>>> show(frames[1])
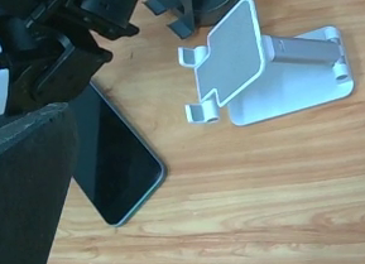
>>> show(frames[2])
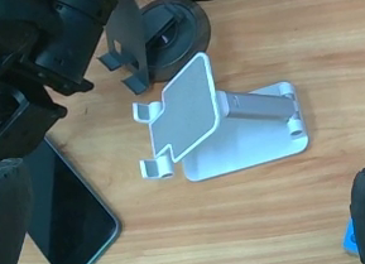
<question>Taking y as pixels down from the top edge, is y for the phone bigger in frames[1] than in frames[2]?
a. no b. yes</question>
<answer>a</answer>
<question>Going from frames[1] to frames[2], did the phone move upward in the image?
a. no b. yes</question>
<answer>a</answer>
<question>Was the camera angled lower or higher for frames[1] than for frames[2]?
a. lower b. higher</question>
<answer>a</answer>
